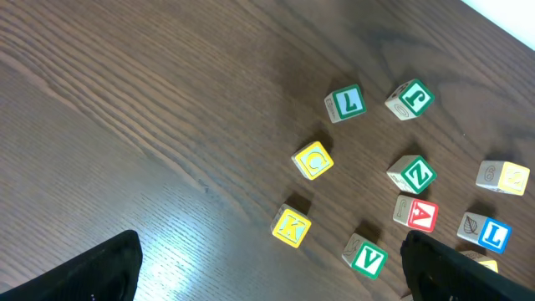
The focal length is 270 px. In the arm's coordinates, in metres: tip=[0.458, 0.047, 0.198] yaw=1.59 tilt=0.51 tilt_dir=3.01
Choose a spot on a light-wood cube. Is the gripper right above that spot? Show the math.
Light-wood cube: at (411, 172)
Spot straight below the gripper: (252, 190)
Offset right in the image ~ 0.163 m
Offset up in the image ~ 0.022 m
Image right, in the arm's axes = (cos(yaw), sin(yaw)) = (cos(1.59), sin(1.59)) = (-0.019, 1.000)
Image up, in the arm's axes = (-sin(yaw), cos(yaw)) = (-1.000, -0.019)
Move = offset right * image right + offset up * image up = 0.163 * (-0.019, 1.000) + 0.022 * (-1.000, -0.019) = (-0.025, 0.163) m
Target = tip + move = (0.458, 0.047) + (-0.025, 0.163) = (0.433, 0.210) m
Distance to move = sqrt((-0.025)**2 + 0.163**2) = 0.165 m
Lined up (within 0.02 m)? 0.165 >= 0.02, so no
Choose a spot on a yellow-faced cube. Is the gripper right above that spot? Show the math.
Yellow-faced cube: at (313, 160)
Spot straight below the gripper: (252, 190)
Offset right in the image ~ 0.059 m
Offset up in the image ~ 0.035 m
Image right, in the arm's axes = (cos(yaw), sin(yaw)) = (cos(1.59), sin(1.59)) = (-0.019, 1.000)
Image up, in the arm's axes = (-sin(yaw), cos(yaw)) = (-1.000, -0.019)
Move = offset right * image right + offset up * image up = 0.059 * (-0.019, 1.000) + 0.035 * (-1.000, -0.019) = (-0.036, 0.058) m
Target = tip + move = (0.458, 0.047) + (-0.036, 0.058) = (0.422, 0.105) m
Distance to move = sqrt((-0.036)**2 + 0.058**2) = 0.068 m
Lined up (within 0.02 m)? 0.068 >= 0.02, so no
